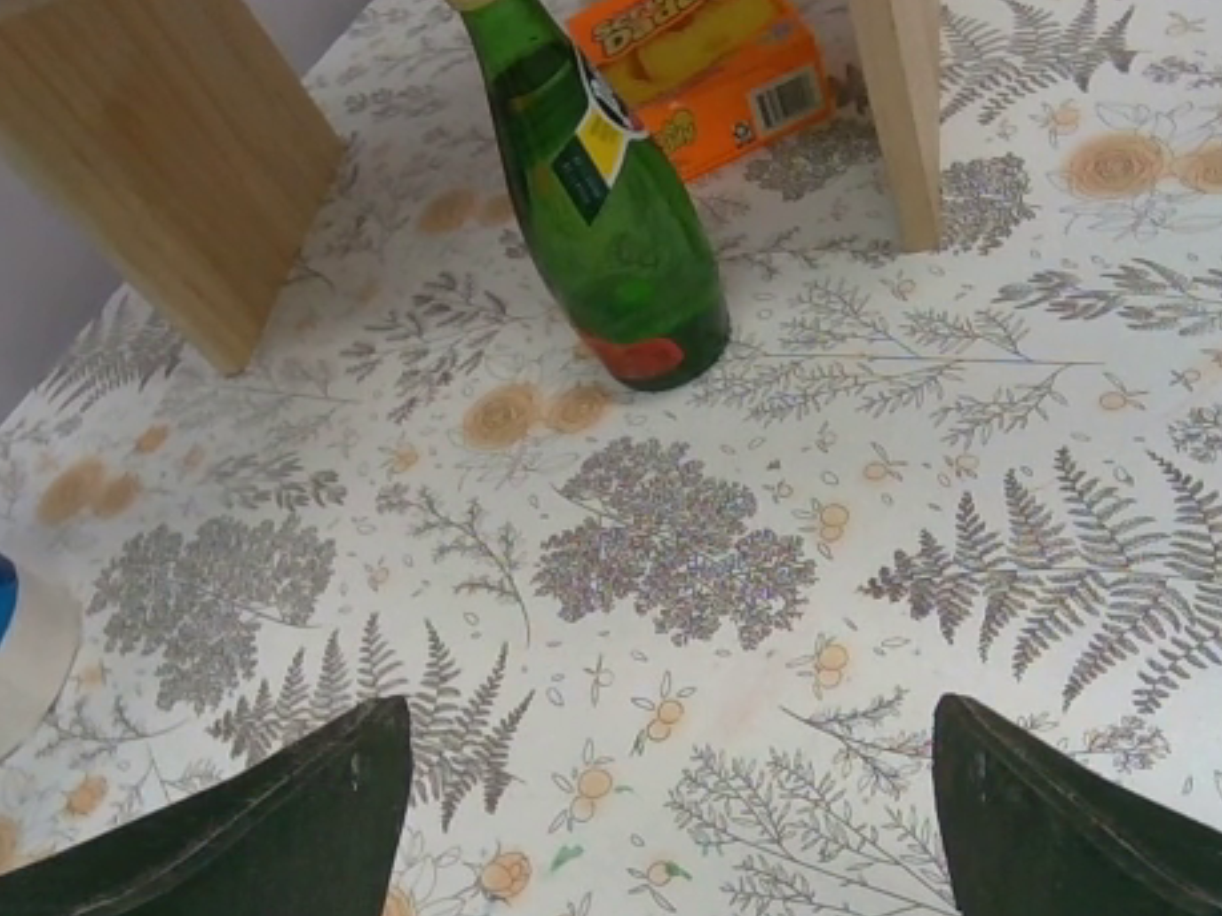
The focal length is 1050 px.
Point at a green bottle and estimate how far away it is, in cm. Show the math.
Location: (618, 246)
Edge pixels: (509, 187), (638, 123)
Size in the image = √((638 - 509)² + (187 - 123)²) = 144 px
Actual size ≈ 5.3 cm
Depth = focal length × actual size / size in the image = 1050 × 5.3 / 144 = 38.6 cm
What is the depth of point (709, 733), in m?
0.364
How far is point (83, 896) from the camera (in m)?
0.078
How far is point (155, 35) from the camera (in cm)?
54.0
